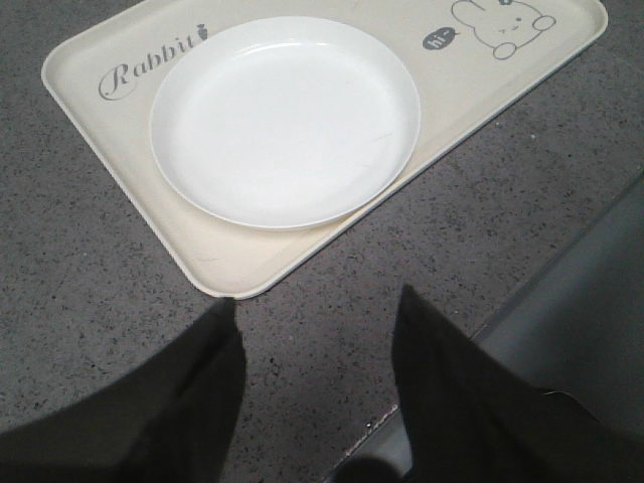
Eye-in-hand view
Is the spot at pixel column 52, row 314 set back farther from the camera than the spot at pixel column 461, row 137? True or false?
False
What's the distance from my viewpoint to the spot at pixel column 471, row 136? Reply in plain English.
I'd estimate 13.7 inches.
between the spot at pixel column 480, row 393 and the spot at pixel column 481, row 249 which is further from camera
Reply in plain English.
The spot at pixel column 481, row 249 is deeper.
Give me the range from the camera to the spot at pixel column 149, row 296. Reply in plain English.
Looks like 11.7 inches.
